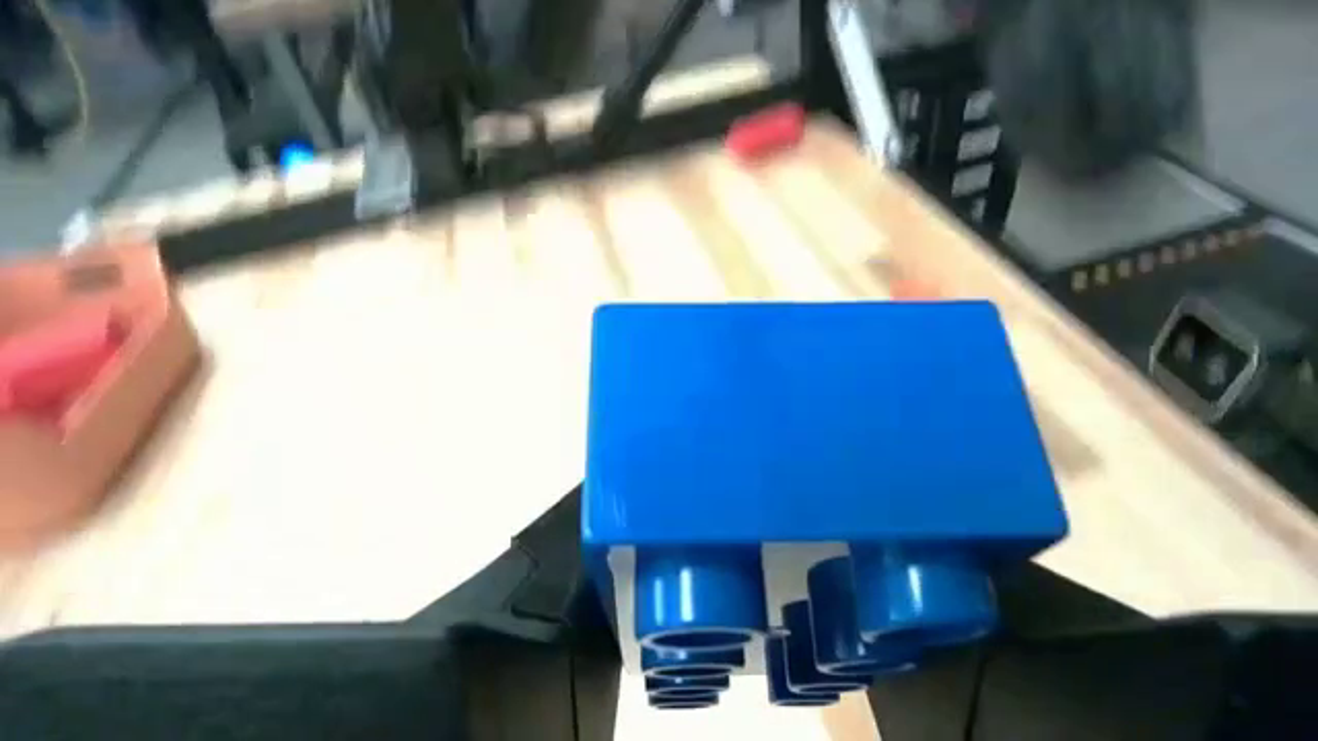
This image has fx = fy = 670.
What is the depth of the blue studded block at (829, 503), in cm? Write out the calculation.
Physical size ≈ 4.3 cm
Edge pixels: (583, 507), (1058, 500)
Size in pixels = sqrt((1058 - 583)^2 + (507 - 500)^2) = 475 px
Distance from the camera = focal length * physical size / size in pixels = 670 * 4.3 / 475 = 6.1 cm
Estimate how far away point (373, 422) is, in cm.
41.7
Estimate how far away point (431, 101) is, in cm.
56.9
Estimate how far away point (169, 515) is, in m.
0.381
